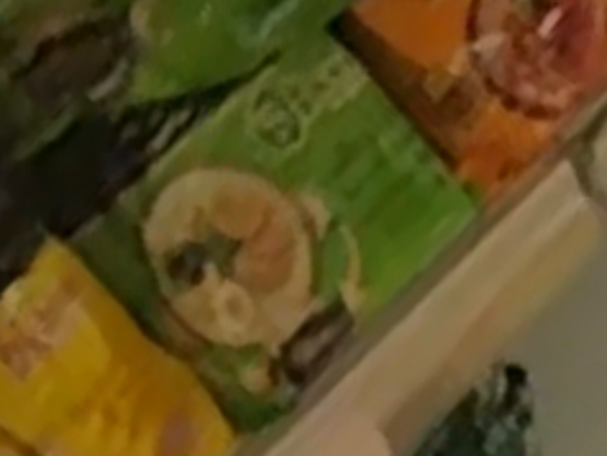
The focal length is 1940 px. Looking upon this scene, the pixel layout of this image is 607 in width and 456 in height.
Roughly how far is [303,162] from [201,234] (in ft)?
0.183

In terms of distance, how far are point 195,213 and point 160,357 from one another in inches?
2.13

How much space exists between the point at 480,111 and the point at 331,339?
141mm

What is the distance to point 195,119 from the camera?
725mm

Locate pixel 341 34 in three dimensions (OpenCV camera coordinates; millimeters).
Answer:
(16, -80, 806)

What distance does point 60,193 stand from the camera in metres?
0.713

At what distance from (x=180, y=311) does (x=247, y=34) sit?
0.105 metres

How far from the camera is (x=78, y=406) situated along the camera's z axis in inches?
26.30

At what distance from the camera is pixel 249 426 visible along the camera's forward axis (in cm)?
72.3

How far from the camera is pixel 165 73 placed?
28.13 inches

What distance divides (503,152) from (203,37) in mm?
168

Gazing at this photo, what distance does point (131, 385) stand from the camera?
70.3 centimetres

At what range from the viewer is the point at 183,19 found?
712 mm

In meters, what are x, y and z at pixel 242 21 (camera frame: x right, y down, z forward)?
(-0.023, -0.076, 0.725)

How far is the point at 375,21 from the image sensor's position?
80.4 centimetres

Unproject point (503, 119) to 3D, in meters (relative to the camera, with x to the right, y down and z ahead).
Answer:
(0.085, -0.047, 0.825)

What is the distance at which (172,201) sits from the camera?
721mm
